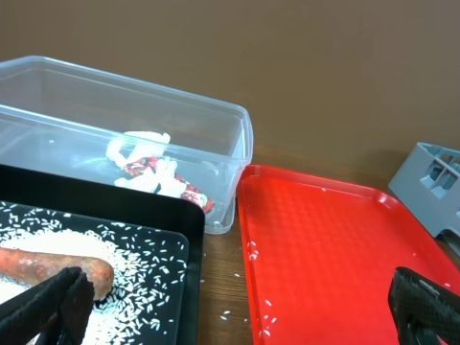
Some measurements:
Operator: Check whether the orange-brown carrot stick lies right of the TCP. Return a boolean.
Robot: false
